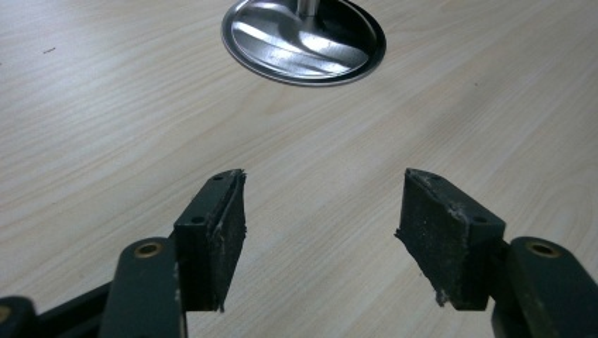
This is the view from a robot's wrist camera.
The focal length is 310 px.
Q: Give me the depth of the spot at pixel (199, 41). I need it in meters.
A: 0.25 meters
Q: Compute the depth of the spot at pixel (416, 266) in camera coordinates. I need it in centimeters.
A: 17 centimeters
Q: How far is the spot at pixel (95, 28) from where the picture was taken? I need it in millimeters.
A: 250 millimeters
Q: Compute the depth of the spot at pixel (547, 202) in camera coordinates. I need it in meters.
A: 0.20 meters
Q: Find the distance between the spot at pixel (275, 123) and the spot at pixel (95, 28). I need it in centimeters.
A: 18 centimeters
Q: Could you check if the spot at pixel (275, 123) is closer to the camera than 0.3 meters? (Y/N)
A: Y
